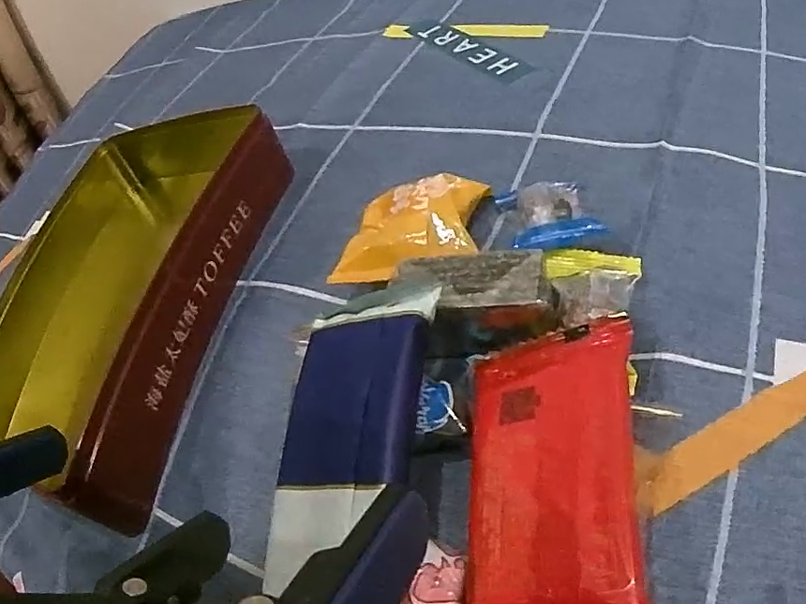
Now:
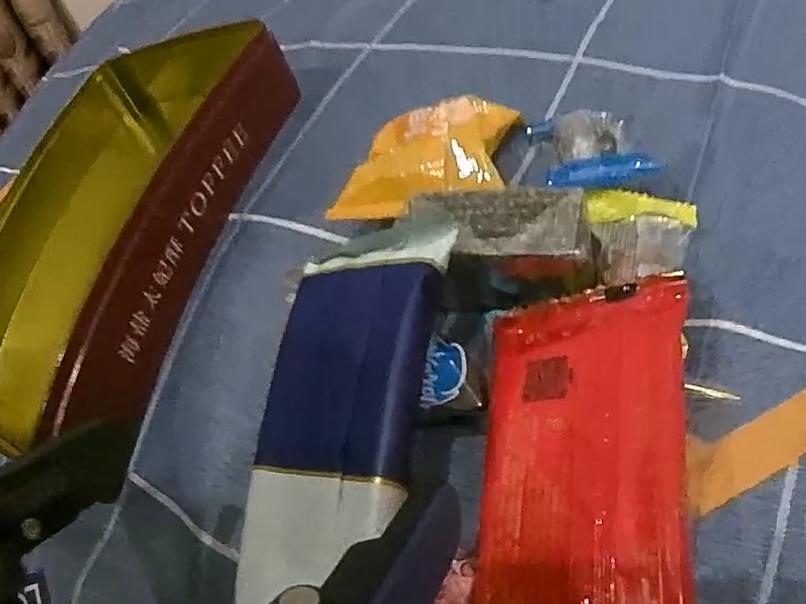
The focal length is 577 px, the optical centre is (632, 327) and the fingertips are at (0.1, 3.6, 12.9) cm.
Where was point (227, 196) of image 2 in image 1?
[234, 264]
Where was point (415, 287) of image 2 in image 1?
[408, 336]
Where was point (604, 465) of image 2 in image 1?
[567, 475]
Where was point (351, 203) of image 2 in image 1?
[348, 270]
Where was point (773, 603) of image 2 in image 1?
[723, 588]
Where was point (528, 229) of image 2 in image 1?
[497, 285]
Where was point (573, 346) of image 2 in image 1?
[539, 378]
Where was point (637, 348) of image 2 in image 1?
[592, 377]
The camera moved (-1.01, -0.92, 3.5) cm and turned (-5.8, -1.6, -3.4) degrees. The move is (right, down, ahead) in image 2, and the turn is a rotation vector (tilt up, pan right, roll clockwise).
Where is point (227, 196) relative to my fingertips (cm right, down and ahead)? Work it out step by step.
In image 1: (234, 264)
Lens distortion: too large to triangulate
Depth by eye ≈ 21.4 cm
Right of the camera ≈ -18.8 cm
Down from the camera ≈ -6.1 cm
From the fingertips = (right, down, depth) - fingertips = (-18.8, -6.1, 21.4) - (0.1, 3.6, 12.9) = (-18.9, -9.7, 8.5) cm
Between the fingers? no
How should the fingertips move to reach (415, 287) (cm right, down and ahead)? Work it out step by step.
In image 1: (408, 336)
Lens distortion: small
Without the rotation = (408, 336) rotated by (5.8, 1.6, 3.4) degrees = (427, 265)
Disparity in y = 265 - 287 = -22 px
Pixels from centre = 265 - 327 = -62 px
Depth = (focal length · move down - pixels from centre · move ahead) / disparity = (577 · (-0.92) - (-62) · 3.5) / (-22) = (-530.84 - (-217)) / (-22) = -313.84 / (-22) = 14.3 cm
Right of the camera ≈ -5.7 cm
Down from the camera ≈ -1.0 cm
From the fingertips = (right, down, depth) - fingertips = (-5.7, -1.0, 14.3) - (0.1, 3.6, 12.9) = (-5.8, -4.6, 1.4) cm
Between the fingers? no
